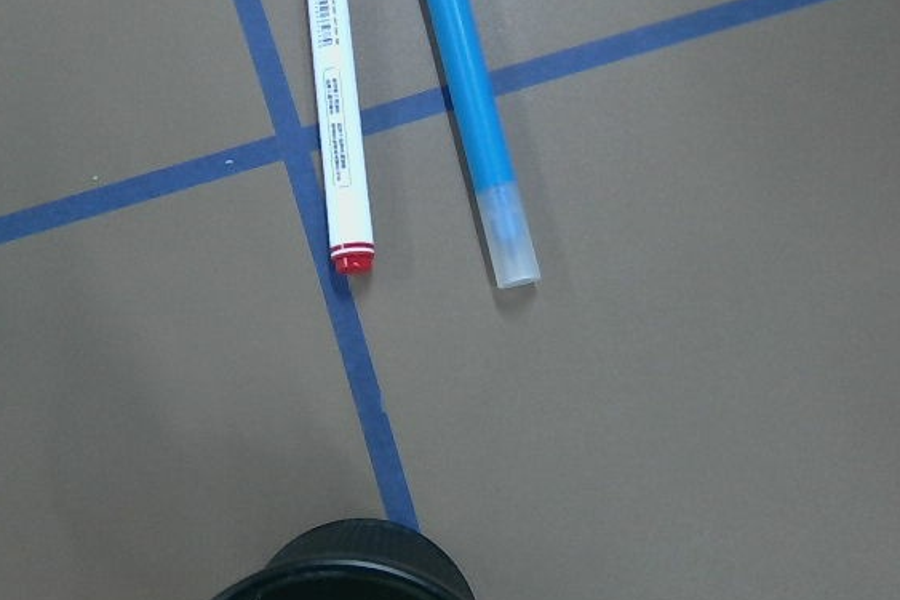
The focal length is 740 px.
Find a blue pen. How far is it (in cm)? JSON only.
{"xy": [509, 240], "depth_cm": 26.2}
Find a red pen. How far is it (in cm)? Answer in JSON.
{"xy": [349, 220], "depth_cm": 26.0}
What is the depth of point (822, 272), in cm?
27.0
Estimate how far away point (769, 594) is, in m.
0.255
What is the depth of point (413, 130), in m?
0.279
